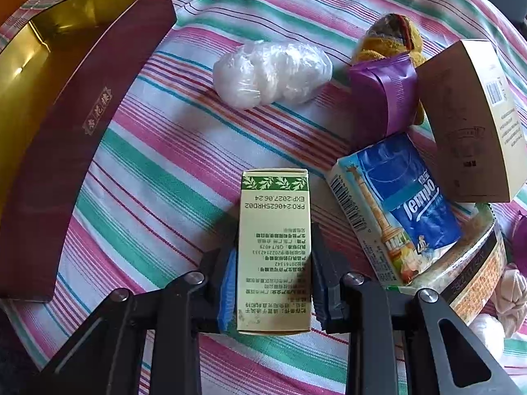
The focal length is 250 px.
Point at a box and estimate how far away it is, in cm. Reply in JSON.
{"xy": [273, 303], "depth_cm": 8.5}
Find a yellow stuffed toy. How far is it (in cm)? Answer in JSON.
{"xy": [393, 35], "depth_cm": 14.0}
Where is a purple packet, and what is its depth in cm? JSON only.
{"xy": [384, 86], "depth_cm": 11.6}
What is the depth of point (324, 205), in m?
0.136
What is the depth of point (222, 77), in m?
0.130
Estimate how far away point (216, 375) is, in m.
0.092
